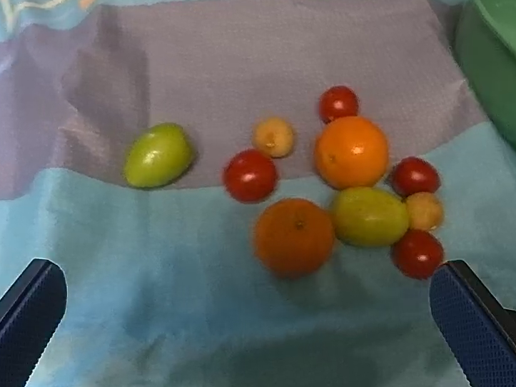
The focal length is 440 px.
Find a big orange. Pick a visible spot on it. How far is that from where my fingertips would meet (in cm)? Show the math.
Where the fingertips would meet: at (247, 249), depth ≈ 13.1 cm
Big orange: at (351, 152), depth ≈ 24.5 cm
Forward = object depth − fingertip depth = 24.5 − 13.1 = 11.4 cm
Right of the fingertips ≈ 5.9 cm
Down from the fingertips ≈ -2.5 cm
Total distance = √(forward² + right² + down²) = √(11.4² + 5.9² + (-2.5)²) = 13.1 cm
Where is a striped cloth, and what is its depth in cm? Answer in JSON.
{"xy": [144, 53], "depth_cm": 32.4}
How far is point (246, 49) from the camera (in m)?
0.335
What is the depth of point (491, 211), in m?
0.236
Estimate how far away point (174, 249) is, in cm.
23.3
